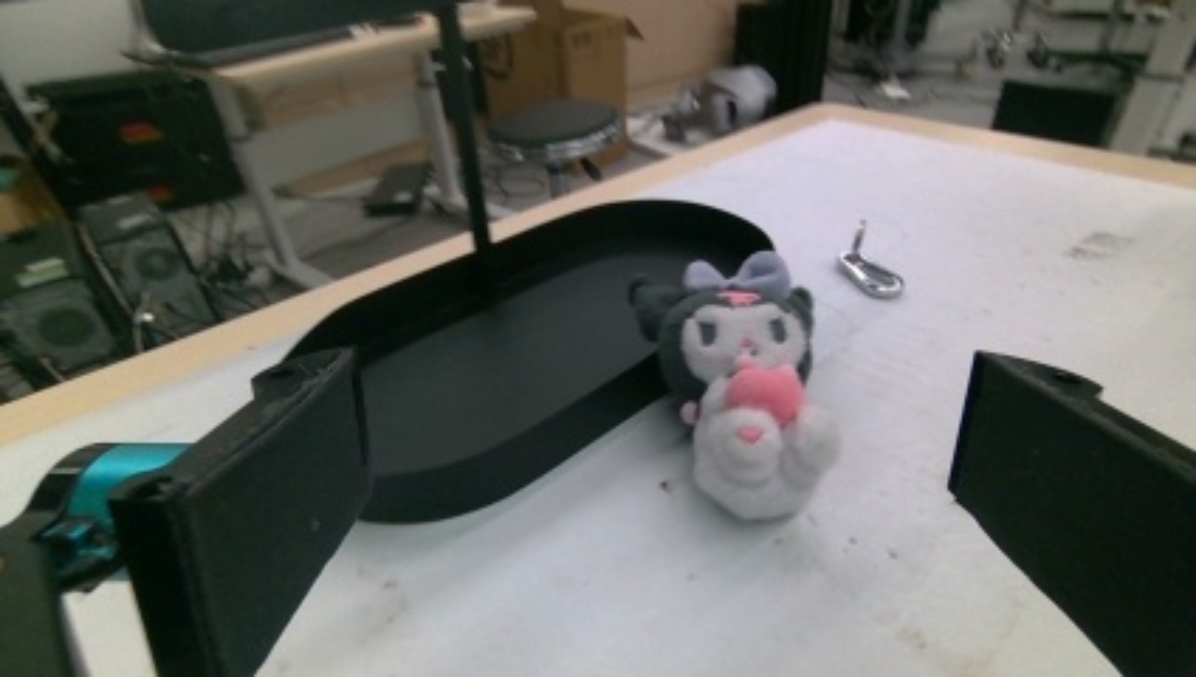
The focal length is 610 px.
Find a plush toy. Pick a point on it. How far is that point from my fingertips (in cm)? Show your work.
Where the fingertips would meet: at (650, 379), depth ≈ 11.4 cm
Plush toy: at (729, 328), depth ≈ 25.1 cm
Ahead = object depth - fingertip depth = 25.1 - 11.4 = 13.7 cm
Right of the fingertips ≈ 4.4 cm
Down from the fingertips ≈ -1.2 cm
Straight-line distance = √(ahead² + right² + down²) = √(13.7² + 4.4² + (-1.2)²) = 14.4 cm
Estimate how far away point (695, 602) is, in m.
0.215
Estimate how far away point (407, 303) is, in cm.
36.6
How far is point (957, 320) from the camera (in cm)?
34.2
